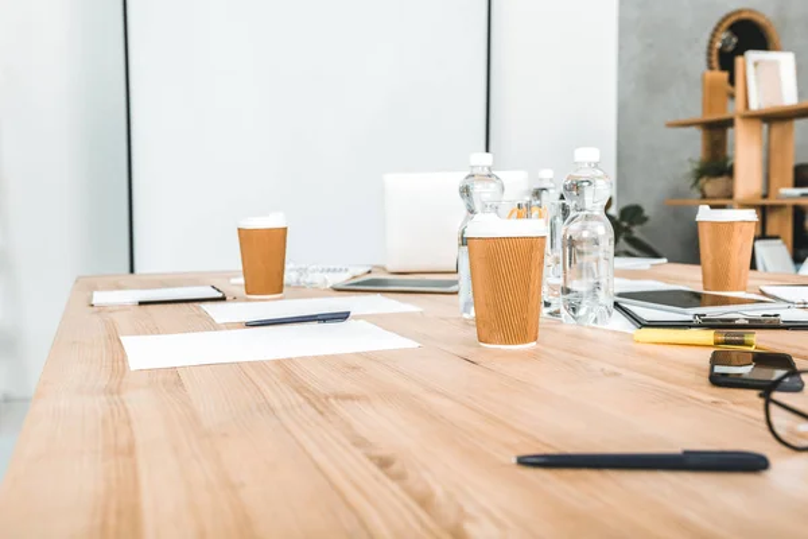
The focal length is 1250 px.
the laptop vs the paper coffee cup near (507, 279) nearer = The paper coffee cup.
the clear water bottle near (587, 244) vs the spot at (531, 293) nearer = The spot at (531, 293).
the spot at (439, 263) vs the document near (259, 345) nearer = The document near (259, 345).
